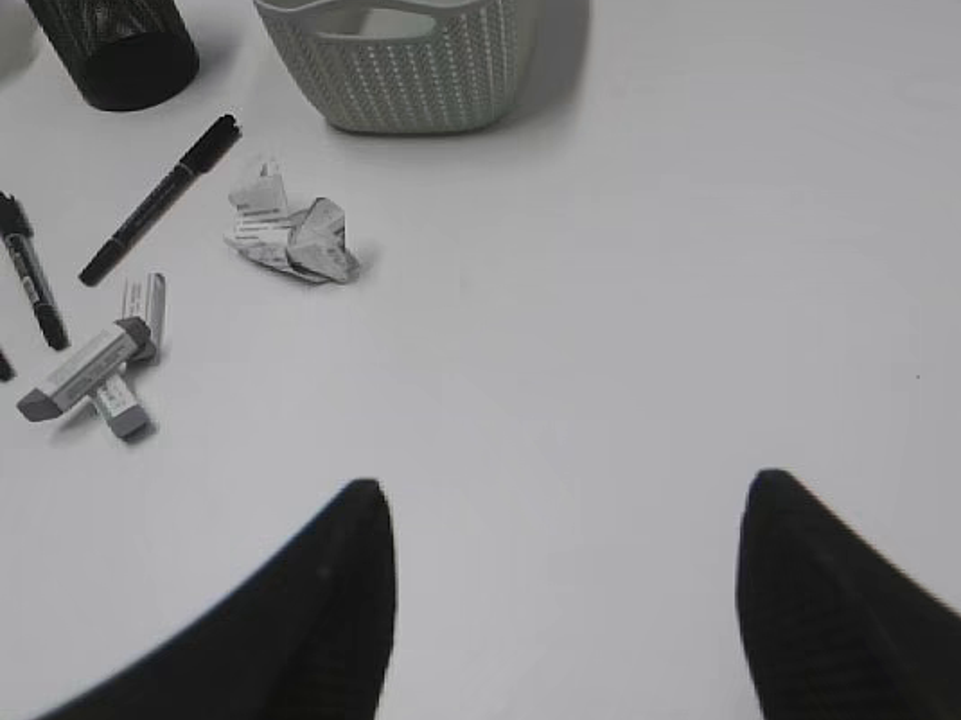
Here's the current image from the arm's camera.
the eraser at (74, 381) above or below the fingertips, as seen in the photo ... above
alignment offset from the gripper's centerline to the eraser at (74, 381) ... 22.3 centimeters left, then 10.6 centimeters down
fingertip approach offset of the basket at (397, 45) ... 39.9 centimeters
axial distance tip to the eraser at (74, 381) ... 27.5 centimeters
